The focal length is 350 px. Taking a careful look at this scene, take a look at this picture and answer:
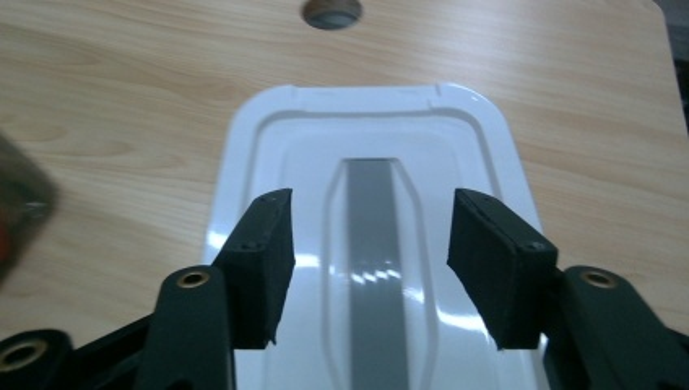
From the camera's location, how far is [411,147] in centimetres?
21.1

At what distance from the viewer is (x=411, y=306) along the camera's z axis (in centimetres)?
17.0

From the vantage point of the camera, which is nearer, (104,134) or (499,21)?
(104,134)

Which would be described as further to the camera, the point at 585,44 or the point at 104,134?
the point at 585,44

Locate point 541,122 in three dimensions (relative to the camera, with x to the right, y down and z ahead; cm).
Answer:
(12.6, -4.6, 22.3)

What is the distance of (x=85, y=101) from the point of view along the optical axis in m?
0.239

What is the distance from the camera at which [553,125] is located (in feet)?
0.727

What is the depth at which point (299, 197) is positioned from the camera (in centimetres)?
19.5

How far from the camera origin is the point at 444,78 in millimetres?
243

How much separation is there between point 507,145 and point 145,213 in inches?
8.41

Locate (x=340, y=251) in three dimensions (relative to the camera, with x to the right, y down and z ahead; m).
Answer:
(-0.002, 0.029, 0.180)

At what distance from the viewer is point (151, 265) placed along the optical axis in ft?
0.606

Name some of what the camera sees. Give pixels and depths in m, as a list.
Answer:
- grey raised handle strip (374, 236): 0.182 m

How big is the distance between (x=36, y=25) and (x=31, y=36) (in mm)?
14

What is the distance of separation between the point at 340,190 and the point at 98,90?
0.190 metres

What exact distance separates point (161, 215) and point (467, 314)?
0.170m

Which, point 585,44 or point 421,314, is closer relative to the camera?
point 421,314

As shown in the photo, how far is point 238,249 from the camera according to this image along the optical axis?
71mm
